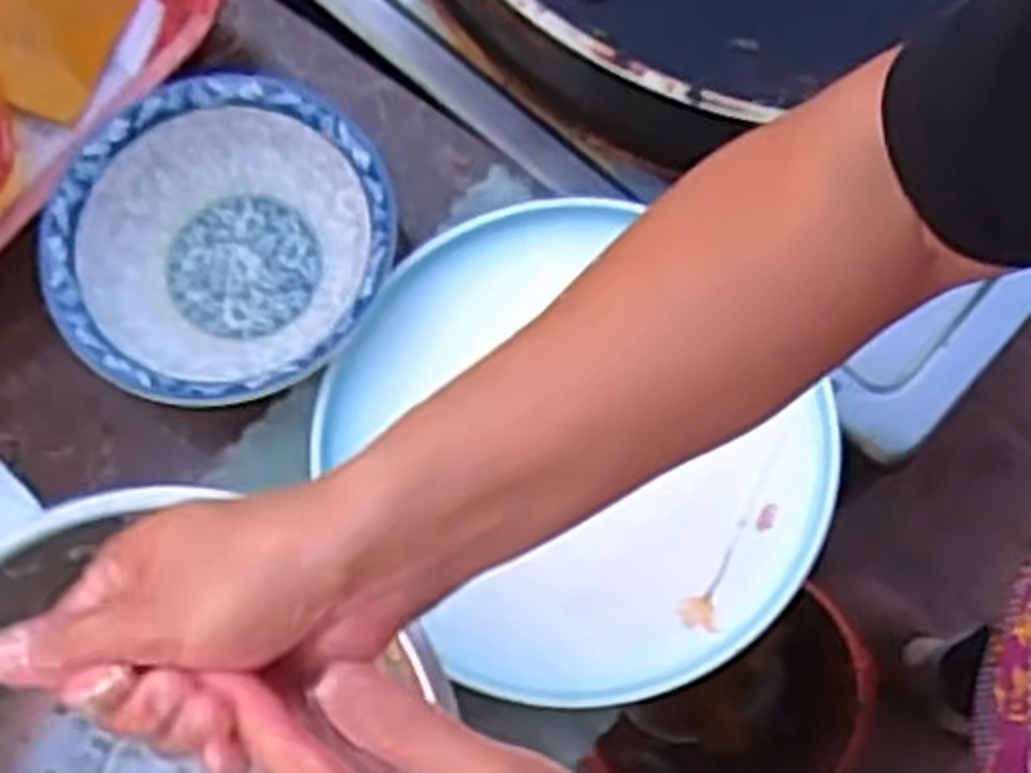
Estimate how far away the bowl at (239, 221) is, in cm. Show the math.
Opposite edges: (37, 241), (398, 241)
True span: about 18.5 cm
Span in pixels = 398 - 37 = 361 px
Focal length: about 1260 px
Distance from the camera = focal length * true span / span in pixels = 1260 * 18.5 / 361 = 64.6 cm
